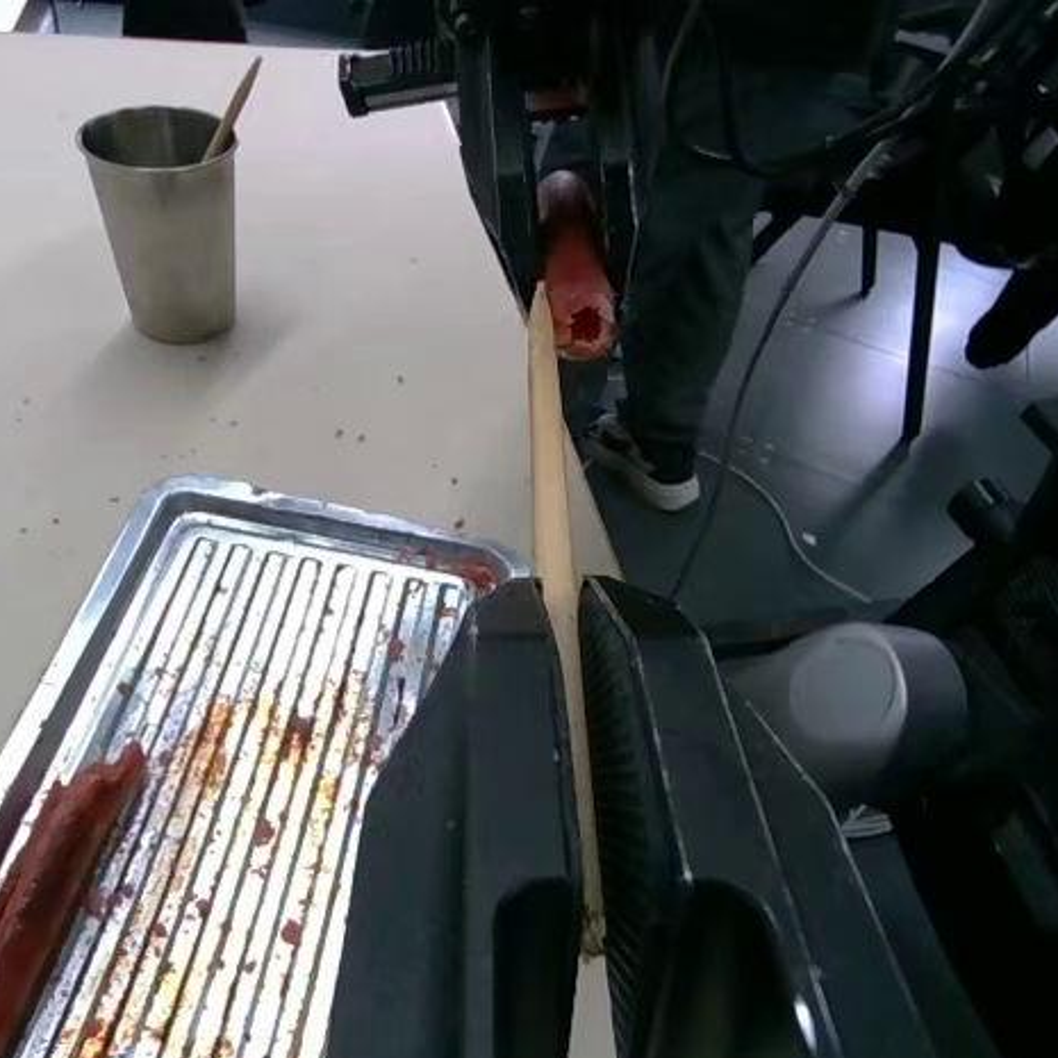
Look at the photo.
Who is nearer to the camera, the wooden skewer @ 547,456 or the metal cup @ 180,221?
the wooden skewer

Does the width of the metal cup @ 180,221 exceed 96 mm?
no

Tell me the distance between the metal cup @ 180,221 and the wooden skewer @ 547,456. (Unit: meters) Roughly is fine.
0.30 m

